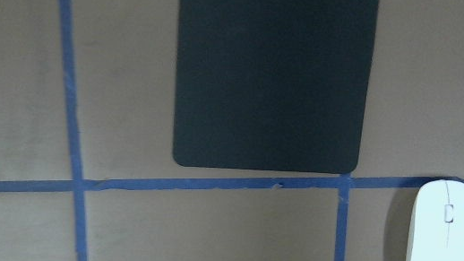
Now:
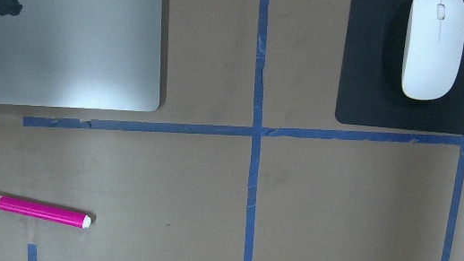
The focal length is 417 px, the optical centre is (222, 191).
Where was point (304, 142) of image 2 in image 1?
[139, 194]
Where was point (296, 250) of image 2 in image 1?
out of view
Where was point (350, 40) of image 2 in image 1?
[180, 68]
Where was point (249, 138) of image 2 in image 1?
[69, 194]
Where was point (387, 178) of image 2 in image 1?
[249, 232]
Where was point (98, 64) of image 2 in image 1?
out of view
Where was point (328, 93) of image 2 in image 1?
[161, 134]
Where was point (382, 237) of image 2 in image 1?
out of view
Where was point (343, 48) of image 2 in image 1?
[173, 79]
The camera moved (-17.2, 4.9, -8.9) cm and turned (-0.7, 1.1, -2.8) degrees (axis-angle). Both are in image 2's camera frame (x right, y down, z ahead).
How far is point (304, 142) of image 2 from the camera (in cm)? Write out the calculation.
Match in image 1: (139, 194)
Lens distortion: small
Corrected for the turn = (139, 194) rotated by (0.7, -1.1, 2.8) degrees = (131, 185)
Disparity in x = 131 − 304 = -173 px
Pixels from centre = 131 − 222 = -91 px
Depth = (focal length × move right − pixels from centre × move ahead) / disparity = (417 × (-17.2) − (-91) × (-8.9)) / (-173) = (-7172.4 − 809.9) / (-173) = -7982.3 / (-173) = 46.1 cm
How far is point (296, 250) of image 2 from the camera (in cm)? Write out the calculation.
Match in image 1: out of view, so can't triangulate
Depth by eye ≈ 48.7 cm
